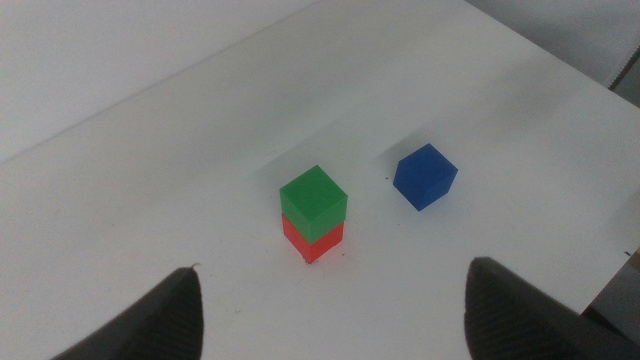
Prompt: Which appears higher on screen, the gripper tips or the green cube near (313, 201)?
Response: the green cube near (313, 201)

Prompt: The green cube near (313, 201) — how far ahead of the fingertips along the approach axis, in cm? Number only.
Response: 31.6

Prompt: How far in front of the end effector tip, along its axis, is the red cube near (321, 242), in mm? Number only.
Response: 343

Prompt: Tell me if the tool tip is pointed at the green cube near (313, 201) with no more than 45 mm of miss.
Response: no

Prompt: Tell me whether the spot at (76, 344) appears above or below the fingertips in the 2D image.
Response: below

